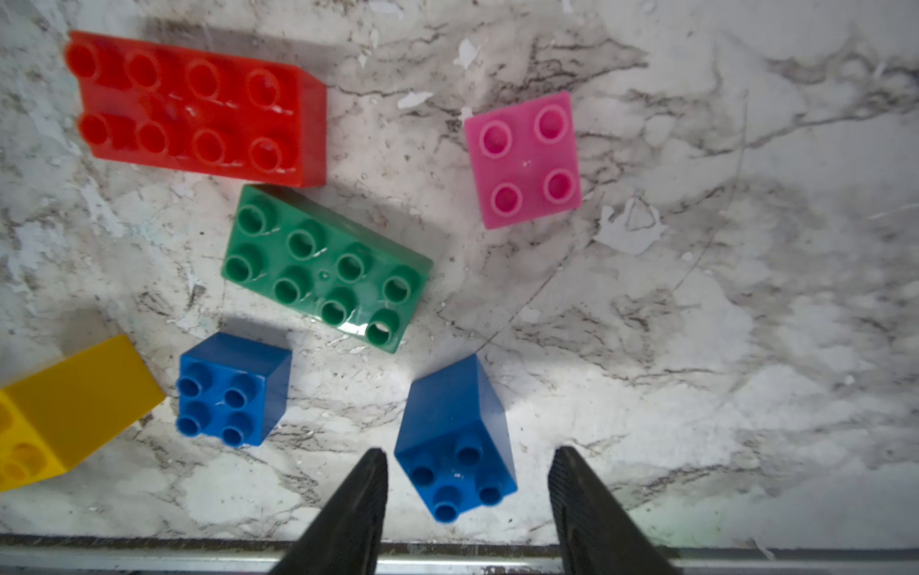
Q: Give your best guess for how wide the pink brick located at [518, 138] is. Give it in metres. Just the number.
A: 0.032
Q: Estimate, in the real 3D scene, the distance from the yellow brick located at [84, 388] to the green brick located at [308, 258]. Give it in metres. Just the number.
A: 0.100
